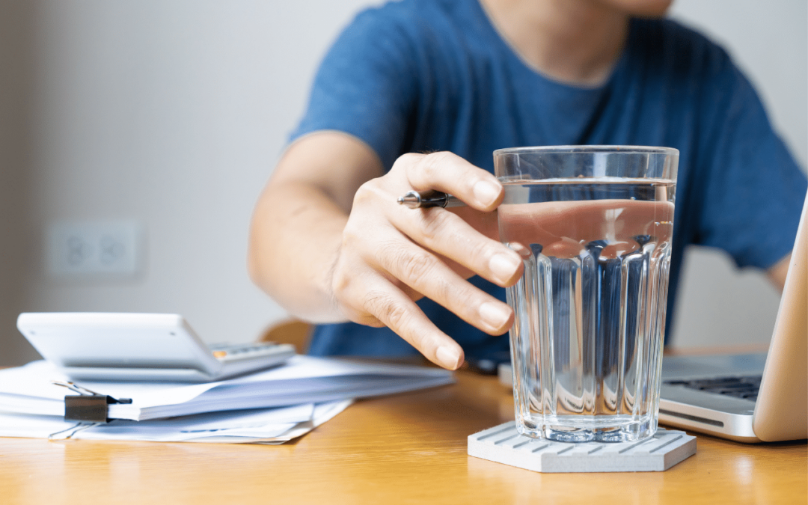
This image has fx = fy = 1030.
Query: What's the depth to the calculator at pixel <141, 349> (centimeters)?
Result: The camera is 59.3 centimeters from the calculator at pixel <141, 349>.
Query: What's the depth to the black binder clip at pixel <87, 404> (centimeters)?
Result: About 56.2 centimeters from the camera.
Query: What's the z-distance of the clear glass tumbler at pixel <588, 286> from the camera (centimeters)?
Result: 50.5 centimeters or so.
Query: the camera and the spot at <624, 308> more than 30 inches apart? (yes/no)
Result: No.
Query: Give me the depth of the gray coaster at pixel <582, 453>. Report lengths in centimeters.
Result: The depth is 48.9 centimeters.
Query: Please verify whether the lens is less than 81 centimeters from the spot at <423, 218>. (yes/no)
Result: Yes.
